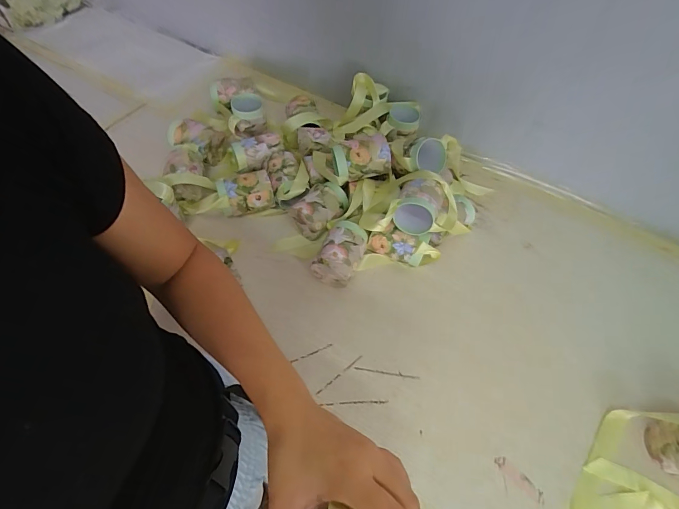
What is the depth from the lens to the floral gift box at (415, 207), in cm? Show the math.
Opposite edges: (418, 178), (418, 235)
True size across the line of sight ≈ 9.6 cm
Apparent size = 235 - 178 = 57 px
Focal length ≈ 350 px
Distance from the camera = focal length × true size / apparent size = 350 × 9.6 / 57 = 58.9 cm
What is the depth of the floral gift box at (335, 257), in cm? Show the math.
Opposite edges: (356, 224), (324, 283)
True size across the line of sight ≈ 11.8 cm
Apparent size = √((356 - 324)² + (283 - 224)²) = 67 px
Distance from the camera = focal length × true size / apparent size = 350 × 11.8 / 67 = 61.6 cm
